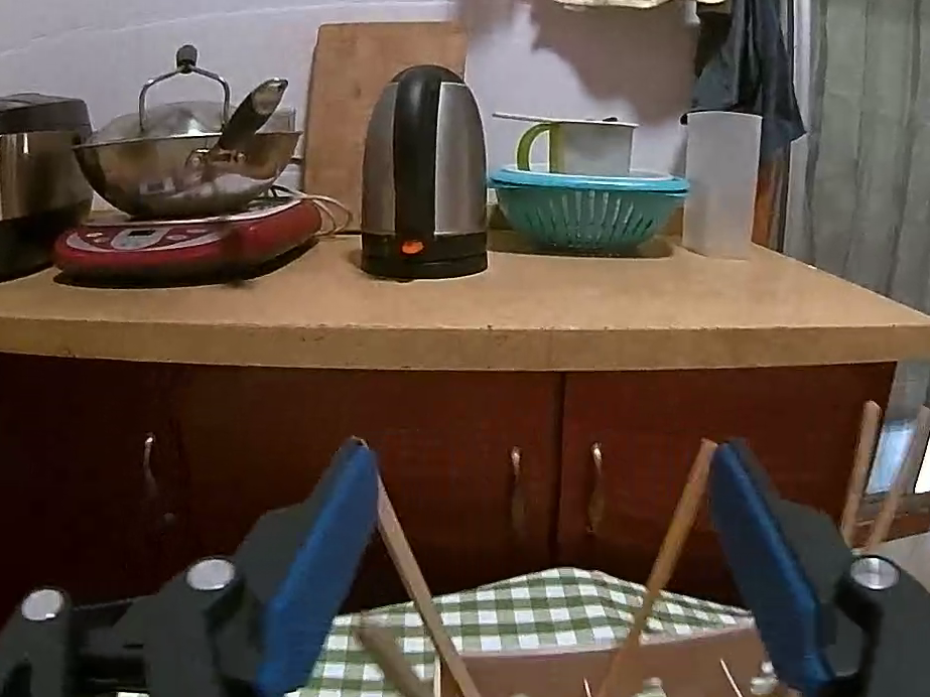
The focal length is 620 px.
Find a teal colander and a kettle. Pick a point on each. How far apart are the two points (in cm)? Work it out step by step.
Teal colander: pixel (565, 211), depth ≈ 80.3 cm
Kettle: pixel (425, 129), depth ≈ 61.6 cm
Gap in the image plane ≈ 16.1 cm
Depth gap = 80.3 − 61.6 = 18.7 cm
Distance = √(gap in the image plane² + depth gap²) = √(16.1² + 18.7²) = 24.7 cm
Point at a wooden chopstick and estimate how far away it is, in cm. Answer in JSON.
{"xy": [442, 643], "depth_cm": 20.8}
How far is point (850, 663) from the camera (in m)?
0.062
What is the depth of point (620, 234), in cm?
83.1
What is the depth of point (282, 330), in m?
0.484
